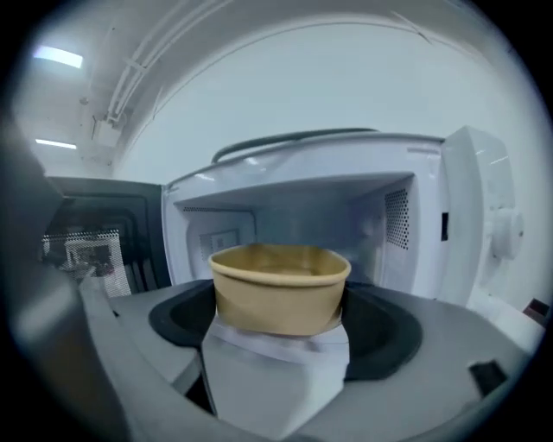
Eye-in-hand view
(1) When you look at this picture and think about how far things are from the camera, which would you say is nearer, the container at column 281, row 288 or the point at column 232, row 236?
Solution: container at column 281, row 288
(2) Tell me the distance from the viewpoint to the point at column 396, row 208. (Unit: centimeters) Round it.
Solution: 11
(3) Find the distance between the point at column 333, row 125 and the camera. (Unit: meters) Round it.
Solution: 0.37
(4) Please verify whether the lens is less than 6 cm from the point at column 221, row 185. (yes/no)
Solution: No
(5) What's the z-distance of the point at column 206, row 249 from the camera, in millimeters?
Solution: 248
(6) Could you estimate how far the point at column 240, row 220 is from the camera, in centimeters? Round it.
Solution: 36
